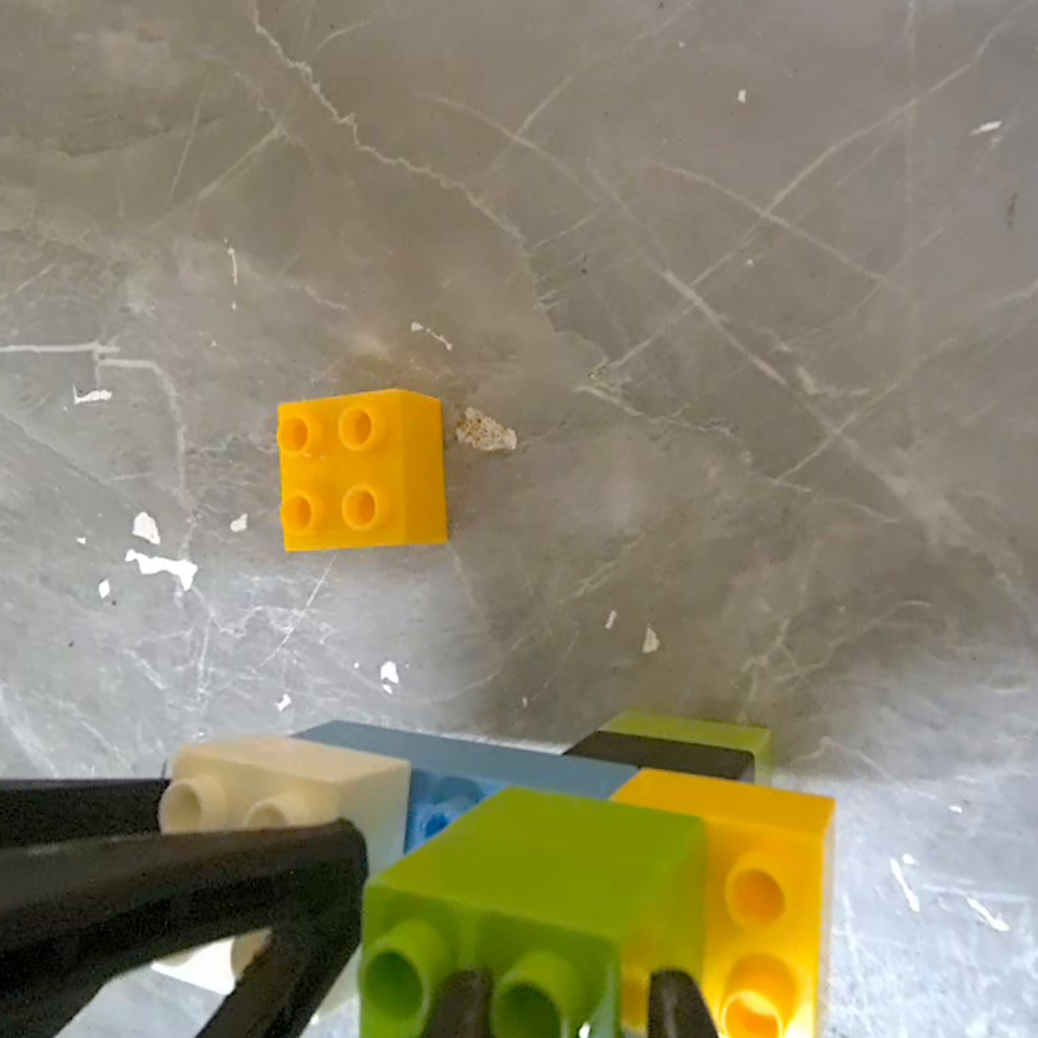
The yellow brick @ 365,492 measures 1.3 in across.
The depth of the lime green brick @ 706,732 is 6.6 in.
The straight-line distance between the long blue brick @ 462,770 and the lime green brick @ 706,732 is 2.1 in.
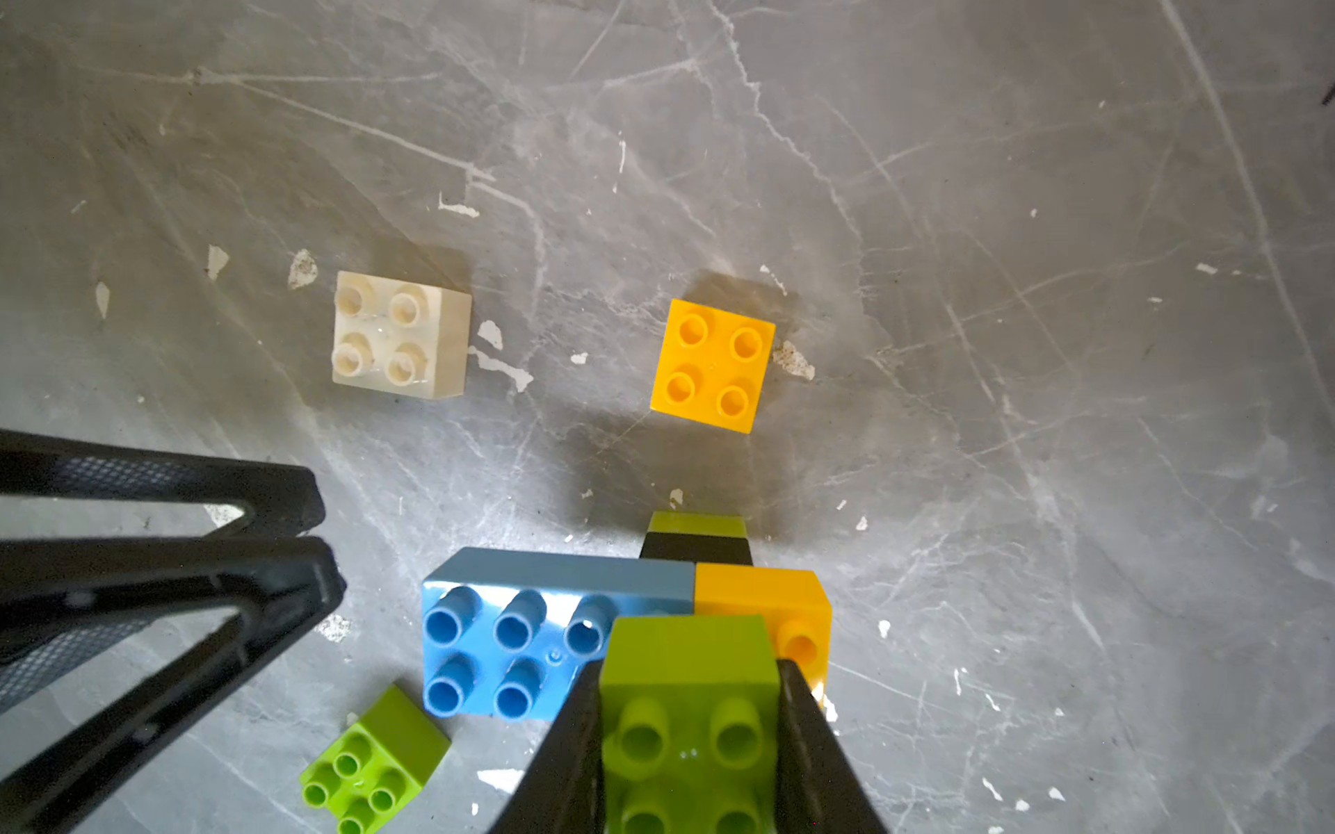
The yellow lego brick @ 716,345 measures 1.2 in across.
The depth of the blue brick @ 516,612 is 4.1 in.
The straight-line distance between the lime green brick @ 688,684 and the blue brick @ 516,612 is 1.9 in.
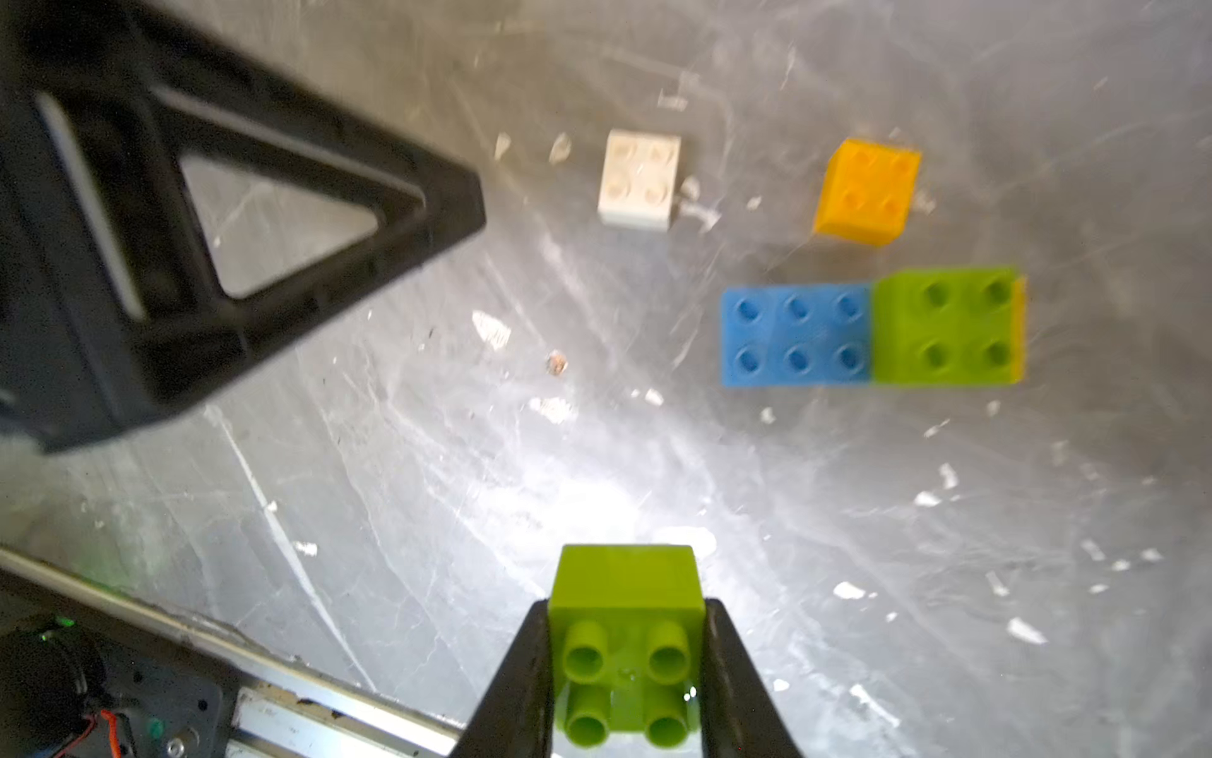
The depth of the yellow lego brick @ 873,172 is 6.7 in.
The straight-line distance between the lime green brick @ 944,314 and the yellow lego brick @ 873,172 is 2.9 in.
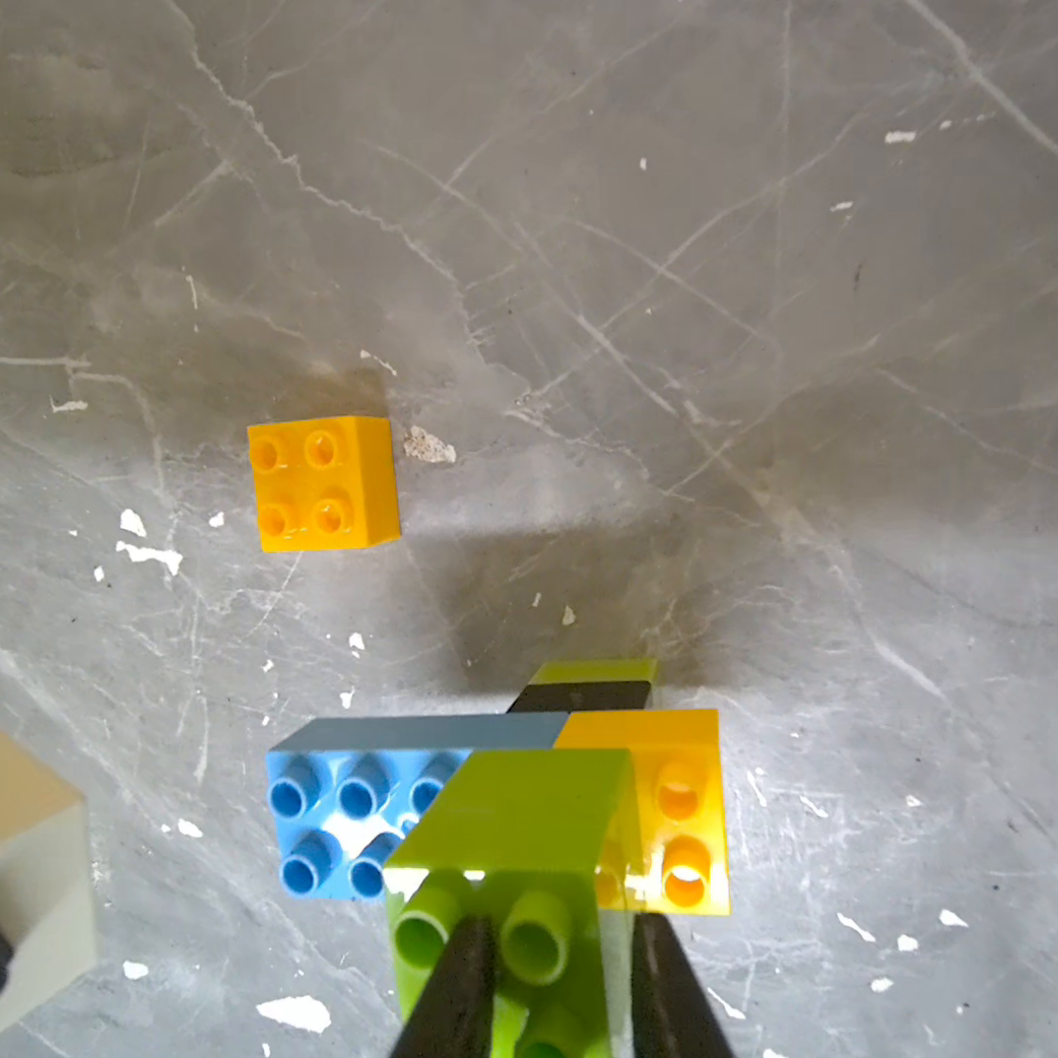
The depth of the yellow brick @ 321,466 is 6.8 in.
The straight-line distance between the blue brick @ 355,775 and the yellow brick @ 321,466 is 2.9 in.
